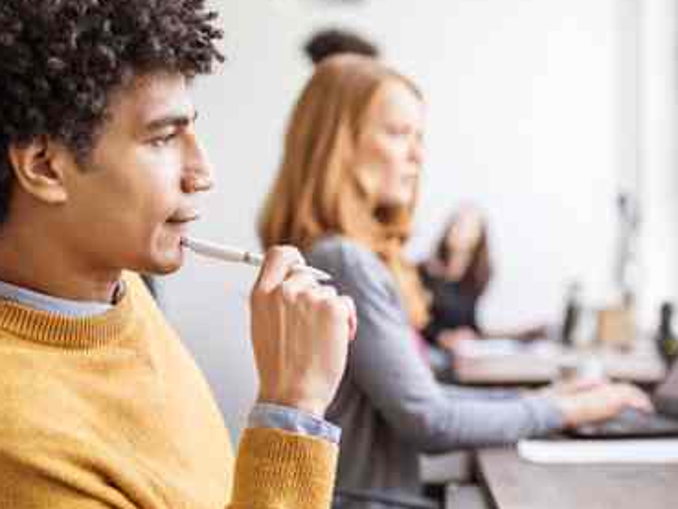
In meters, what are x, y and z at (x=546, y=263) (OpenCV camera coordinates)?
(0.98, 0.04, 6.41)

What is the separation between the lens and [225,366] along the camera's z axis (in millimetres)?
4127

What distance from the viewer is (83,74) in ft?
3.96

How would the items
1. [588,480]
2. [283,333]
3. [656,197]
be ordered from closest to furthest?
[283,333] → [588,480] → [656,197]

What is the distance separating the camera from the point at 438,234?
6371 millimetres

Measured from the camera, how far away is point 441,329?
5.88 meters

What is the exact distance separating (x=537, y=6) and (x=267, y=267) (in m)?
5.35

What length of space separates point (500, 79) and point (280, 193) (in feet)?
13.6

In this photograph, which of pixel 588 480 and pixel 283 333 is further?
pixel 588 480

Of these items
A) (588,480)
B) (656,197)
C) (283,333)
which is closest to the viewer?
(283,333)

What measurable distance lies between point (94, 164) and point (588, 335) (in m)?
4.18

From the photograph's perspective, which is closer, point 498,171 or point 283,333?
point 283,333

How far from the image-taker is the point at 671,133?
586 cm

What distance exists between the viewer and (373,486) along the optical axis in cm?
232

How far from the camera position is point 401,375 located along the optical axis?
2228mm

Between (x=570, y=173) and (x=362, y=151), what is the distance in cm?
417

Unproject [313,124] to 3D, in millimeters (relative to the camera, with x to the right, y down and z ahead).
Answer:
(-42, -224, 2398)

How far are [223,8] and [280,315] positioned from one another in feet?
17.4

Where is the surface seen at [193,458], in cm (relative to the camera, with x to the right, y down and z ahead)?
(-14, 20, 135)

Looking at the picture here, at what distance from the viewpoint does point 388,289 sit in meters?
2.29

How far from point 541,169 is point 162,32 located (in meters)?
5.29

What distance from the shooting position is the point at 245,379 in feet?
12.6

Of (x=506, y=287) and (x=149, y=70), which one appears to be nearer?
(x=149, y=70)
